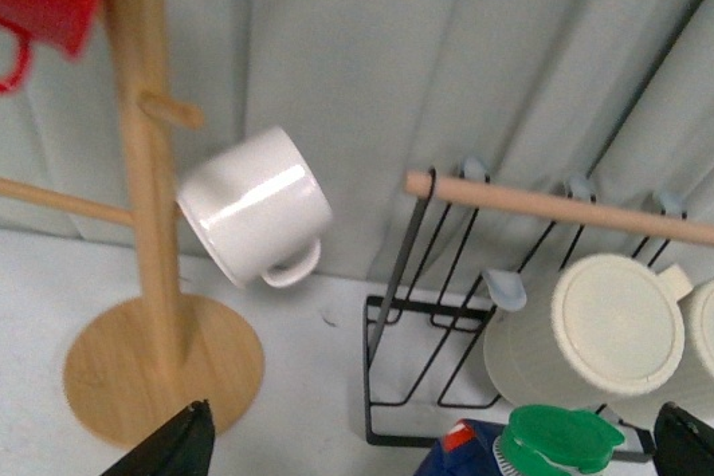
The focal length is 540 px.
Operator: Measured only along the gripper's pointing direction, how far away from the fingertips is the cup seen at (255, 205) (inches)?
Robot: 7 in forward.
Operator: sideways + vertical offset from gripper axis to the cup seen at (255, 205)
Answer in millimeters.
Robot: Move 69 mm left and 28 mm down.
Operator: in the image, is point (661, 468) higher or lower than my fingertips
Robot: Point (661, 468) is lower in the image.
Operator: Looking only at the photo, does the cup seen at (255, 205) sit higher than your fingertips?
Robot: Yes.
